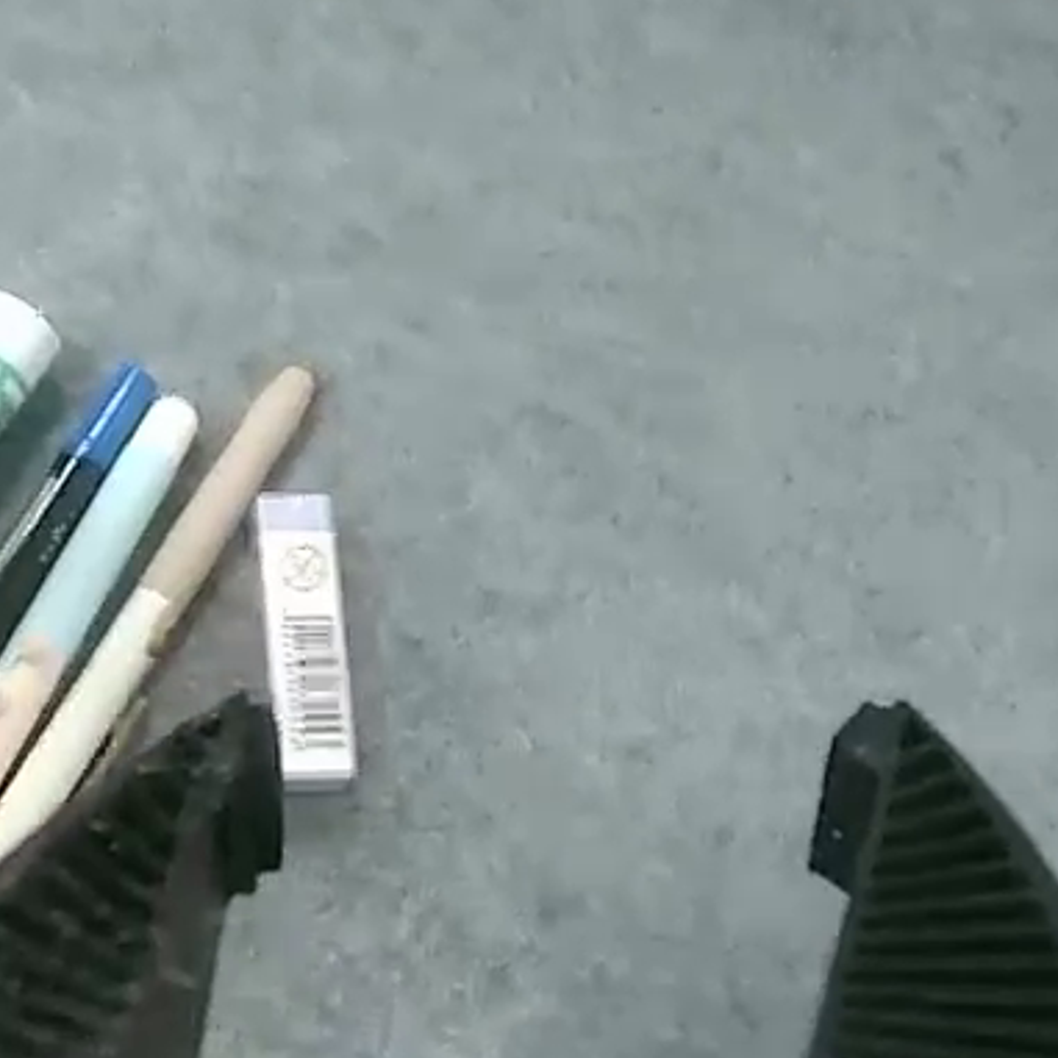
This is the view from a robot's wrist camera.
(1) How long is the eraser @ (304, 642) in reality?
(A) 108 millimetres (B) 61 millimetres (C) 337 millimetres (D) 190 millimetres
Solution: (B)
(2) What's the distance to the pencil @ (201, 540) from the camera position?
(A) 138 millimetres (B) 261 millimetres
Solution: (B)
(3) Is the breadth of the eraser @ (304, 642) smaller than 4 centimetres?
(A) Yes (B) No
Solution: (A)
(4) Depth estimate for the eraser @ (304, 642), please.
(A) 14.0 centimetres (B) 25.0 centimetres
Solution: (B)
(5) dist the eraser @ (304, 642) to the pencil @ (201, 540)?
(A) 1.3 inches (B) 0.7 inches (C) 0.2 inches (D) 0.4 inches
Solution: (A)
